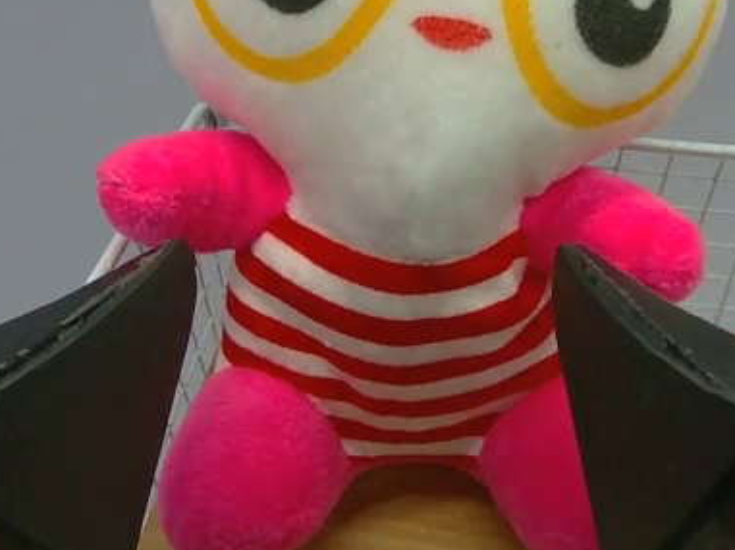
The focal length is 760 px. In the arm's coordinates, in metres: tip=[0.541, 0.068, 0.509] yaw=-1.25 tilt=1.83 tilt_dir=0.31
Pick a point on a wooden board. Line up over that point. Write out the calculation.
Wooden board: at (415, 549)
Going straight down, the gripper lands at: (375, 258)
Error right in the picture ≈ 0.007 m
Error up in the picture ≈ -0.018 m
Picture right, in the arm's axes = (cos(yaw), sin(yaw)) = (cos(-1.25), sin(-1.25)) = (0.315, -0.949)
Picture up, in the arm's axes = (-sin(yaw), cos(yaw)) = (0.949, 0.315)
Move = error right × picture right + error up × picture up = 0.007 × (0.315, -0.949) + (-0.018) × (0.949, 0.315) = (-0.015, -0.012) m
Goal = tip + move = (0.541, 0.068) + (-0.015, -0.012) = (0.526, 0.056) m
Distance to move = √((-0.015)² + (-0.012)²) = 0.019 m
Lined up already (within 0.02 m)? 0.019 < 0.02, so yes
